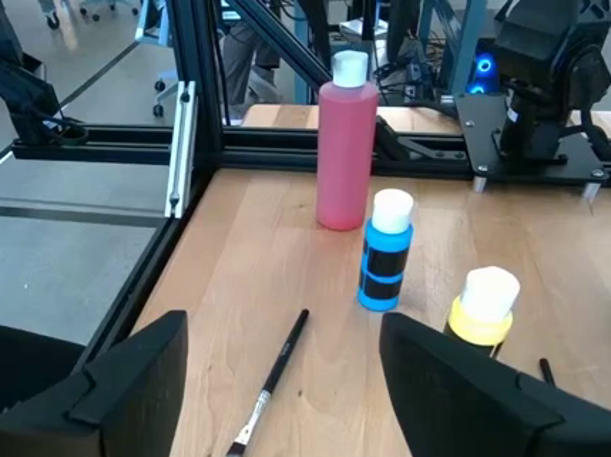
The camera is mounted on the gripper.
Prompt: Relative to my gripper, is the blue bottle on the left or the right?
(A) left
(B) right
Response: (B)

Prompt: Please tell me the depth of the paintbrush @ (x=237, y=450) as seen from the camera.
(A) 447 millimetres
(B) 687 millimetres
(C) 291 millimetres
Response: (C)

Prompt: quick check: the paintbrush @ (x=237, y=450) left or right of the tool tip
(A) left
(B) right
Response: (A)

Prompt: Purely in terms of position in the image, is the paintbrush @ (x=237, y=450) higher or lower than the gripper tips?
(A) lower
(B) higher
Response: (A)

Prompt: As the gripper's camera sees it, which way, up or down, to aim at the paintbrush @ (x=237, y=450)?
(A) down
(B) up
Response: (A)

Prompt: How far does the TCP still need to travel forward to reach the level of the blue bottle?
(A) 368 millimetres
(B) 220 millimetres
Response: (B)

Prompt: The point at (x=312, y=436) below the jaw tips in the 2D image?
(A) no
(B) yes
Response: (B)

